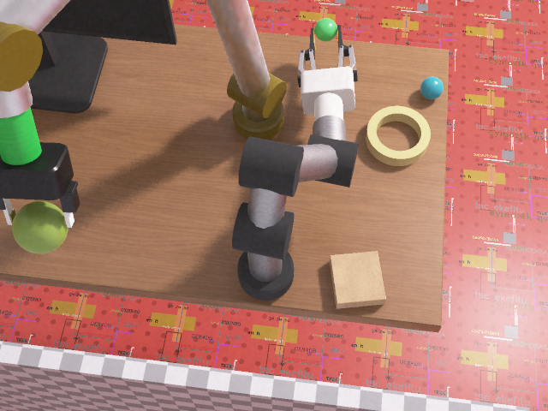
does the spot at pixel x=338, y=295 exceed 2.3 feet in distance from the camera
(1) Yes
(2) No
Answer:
1
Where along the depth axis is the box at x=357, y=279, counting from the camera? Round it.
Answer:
4 feet
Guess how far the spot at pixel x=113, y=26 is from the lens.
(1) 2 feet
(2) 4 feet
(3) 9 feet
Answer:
2
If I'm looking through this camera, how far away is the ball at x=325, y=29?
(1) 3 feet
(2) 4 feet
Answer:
2
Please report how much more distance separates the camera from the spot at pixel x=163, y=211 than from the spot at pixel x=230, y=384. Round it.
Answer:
2 feet
